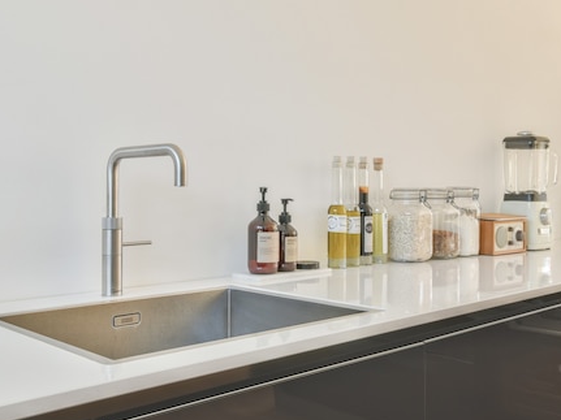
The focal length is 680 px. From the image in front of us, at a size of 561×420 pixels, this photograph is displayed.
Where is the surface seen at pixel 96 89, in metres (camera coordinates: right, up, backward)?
(-0.38, 0.25, -1.44)

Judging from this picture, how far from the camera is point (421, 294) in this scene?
55.4 inches

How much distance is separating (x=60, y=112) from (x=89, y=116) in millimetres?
62

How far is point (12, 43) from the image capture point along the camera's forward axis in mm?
1316

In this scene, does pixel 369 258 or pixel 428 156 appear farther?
pixel 428 156

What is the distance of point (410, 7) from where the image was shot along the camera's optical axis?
86.1 inches

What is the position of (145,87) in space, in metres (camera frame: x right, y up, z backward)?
(-0.30, 0.27, -1.51)

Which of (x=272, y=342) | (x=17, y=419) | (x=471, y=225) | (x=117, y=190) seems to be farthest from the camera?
(x=471, y=225)

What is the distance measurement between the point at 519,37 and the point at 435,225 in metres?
0.99

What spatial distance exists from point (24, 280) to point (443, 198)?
4.30ft

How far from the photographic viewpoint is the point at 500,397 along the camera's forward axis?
1.37 metres

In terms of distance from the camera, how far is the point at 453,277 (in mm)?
1681

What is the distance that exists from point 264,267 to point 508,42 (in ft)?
4.97

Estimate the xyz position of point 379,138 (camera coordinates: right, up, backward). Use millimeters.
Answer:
(304, 220, -2084)

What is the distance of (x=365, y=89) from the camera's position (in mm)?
2034

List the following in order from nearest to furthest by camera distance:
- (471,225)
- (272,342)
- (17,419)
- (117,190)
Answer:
1. (17,419)
2. (272,342)
3. (117,190)
4. (471,225)

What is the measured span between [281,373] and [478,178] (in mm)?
1742

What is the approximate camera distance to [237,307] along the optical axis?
151 cm

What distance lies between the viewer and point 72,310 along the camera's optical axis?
4.22 ft

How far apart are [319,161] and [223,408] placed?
1.12m

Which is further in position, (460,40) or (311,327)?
(460,40)

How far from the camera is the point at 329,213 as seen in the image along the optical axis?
1837mm

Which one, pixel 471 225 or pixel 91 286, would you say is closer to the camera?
pixel 91 286
